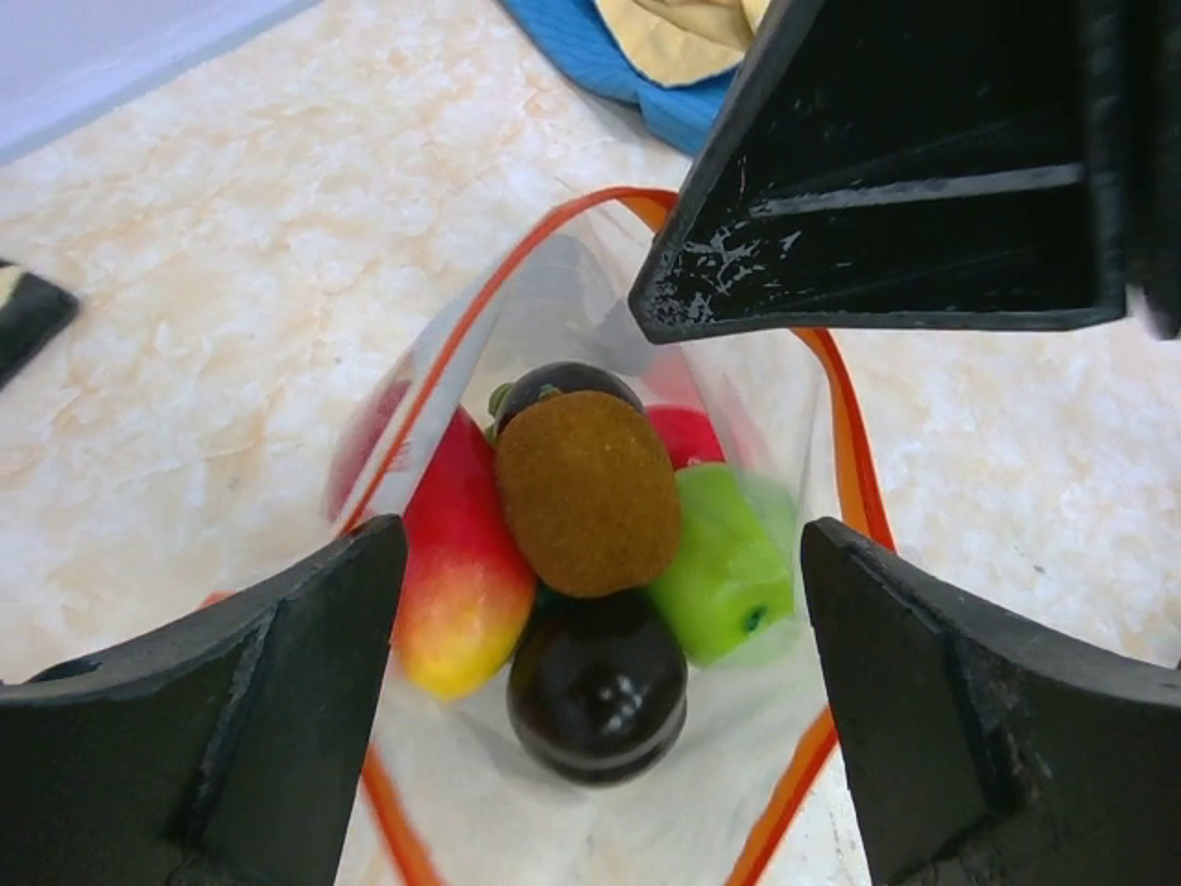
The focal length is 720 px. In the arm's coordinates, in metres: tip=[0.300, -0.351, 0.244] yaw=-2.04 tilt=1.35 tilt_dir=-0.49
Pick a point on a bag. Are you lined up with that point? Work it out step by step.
Bag: at (469, 813)
Spot straight below the gripper: (580, 634)
Error right in the image ≈ -0.042 m
Error up in the image ≈ -0.050 m
Image right, in the arm's axes = (cos(yaw), sin(yaw)) = (cos(-2.04), sin(-2.04)) = (-0.452, -0.892)
Image up, in the arm's axes = (-sin(yaw), cos(yaw)) = (0.892, -0.452)
Move = error right × image right + error up × image up = -0.042 × (-0.452, -0.892) + (-0.050) × (0.892, -0.452) = (-0.026, 0.060) m
Goal = tip + move = (0.300, -0.351) + (-0.026, 0.060) = (0.274, -0.291) m
Length of the move = √((-0.026)² + 0.060²) = 0.065 m
Lined up (within 0.02 m)? 0.065 ≥ 0.02, so no
